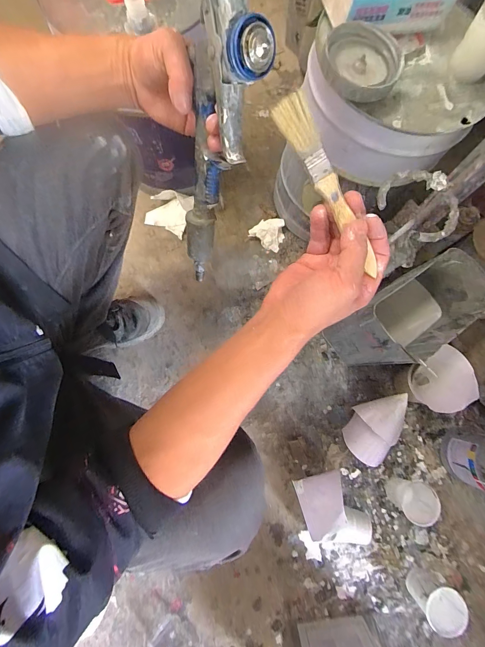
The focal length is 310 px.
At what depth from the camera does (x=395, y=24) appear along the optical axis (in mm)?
401

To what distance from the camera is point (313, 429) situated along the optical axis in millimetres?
629

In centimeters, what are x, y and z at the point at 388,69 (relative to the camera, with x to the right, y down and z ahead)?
(18.8, -32.5, 38.5)

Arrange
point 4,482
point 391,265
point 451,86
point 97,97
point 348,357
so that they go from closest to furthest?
point 4,482
point 97,97
point 451,86
point 391,265
point 348,357

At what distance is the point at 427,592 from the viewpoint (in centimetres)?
54.4

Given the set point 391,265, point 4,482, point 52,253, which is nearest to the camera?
point 4,482

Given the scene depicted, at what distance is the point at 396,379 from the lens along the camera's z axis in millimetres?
651

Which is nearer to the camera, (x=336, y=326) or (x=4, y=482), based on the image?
(x=4, y=482)

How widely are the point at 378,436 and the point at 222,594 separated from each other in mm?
418

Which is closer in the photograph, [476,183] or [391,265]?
[476,183]

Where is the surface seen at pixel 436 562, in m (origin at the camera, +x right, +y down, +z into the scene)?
(0.369, 0.452, 0.595)

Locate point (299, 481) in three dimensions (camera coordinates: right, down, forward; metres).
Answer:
(0.111, 0.307, 0.610)

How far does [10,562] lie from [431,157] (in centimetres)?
61.5

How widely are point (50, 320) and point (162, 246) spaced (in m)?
0.36

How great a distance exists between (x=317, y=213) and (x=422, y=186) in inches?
13.14

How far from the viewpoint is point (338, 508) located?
551 mm

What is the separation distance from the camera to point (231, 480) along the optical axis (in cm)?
31.9

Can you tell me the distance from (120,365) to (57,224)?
14.41 inches

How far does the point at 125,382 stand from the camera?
2.145 ft

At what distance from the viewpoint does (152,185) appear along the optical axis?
688 millimetres

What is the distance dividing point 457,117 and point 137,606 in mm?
950

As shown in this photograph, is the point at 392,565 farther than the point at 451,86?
Yes

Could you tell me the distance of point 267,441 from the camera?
639mm
